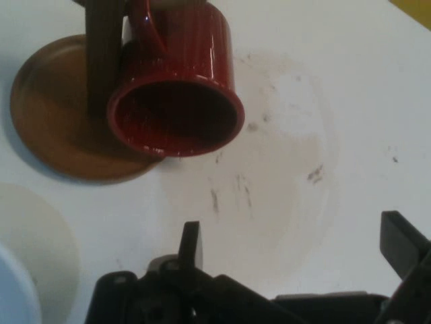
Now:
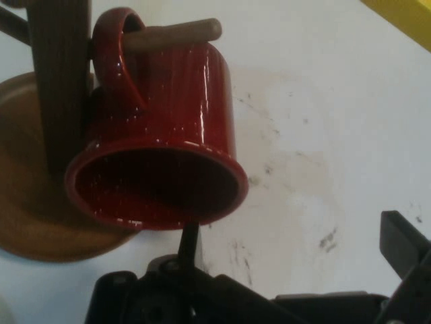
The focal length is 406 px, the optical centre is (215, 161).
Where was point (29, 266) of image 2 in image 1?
[76, 186]
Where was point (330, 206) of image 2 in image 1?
[318, 148]
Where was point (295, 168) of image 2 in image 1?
[289, 117]
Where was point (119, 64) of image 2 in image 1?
[147, 18]
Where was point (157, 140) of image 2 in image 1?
[176, 74]
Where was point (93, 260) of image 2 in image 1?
[125, 184]
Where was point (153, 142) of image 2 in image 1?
[173, 76]
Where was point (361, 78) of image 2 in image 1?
[348, 42]
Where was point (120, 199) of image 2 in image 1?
[146, 132]
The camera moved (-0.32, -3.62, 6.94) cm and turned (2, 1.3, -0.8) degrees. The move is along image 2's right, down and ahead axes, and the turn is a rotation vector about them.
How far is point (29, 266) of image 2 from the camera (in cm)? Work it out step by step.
In image 1: (76, 186)
Lens distortion: small
With the camera's turn undone = (76, 186) rotated by (-2, -1.3, 0.8) degrees = (65, 198)
Shift in y = 198 − 266 = -68 px
Pixels from centre = 198 − 161 = 37 px
Depth = (focal length × move down − pixels from centre × move ahead) / shift = (406 × (-3.62) − 37 × 6.94) / (-68) = (-1469.72 − 256.78) / (-68) = -1726.5 / (-68) = 25.4 cm
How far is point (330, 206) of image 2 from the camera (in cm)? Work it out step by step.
In image 1: (318, 148)
Lens distortion: small
With the camera's turn undone = (318, 148) rotated by (-2, -1.3, 0.8) degrees = (308, 164)
Shift in y = 164 − 206 = -42 px
Pixels from centre = 164 − 161 = 3 px
Depth = (focal length × move down − pixels from centre × move ahead) / shift = (406 × (-3.62) − 3 × 6.94) / (-42) = (-1469.72 − 20.82) / (-42) = -1490.54 / (-42) = 35.5 cm
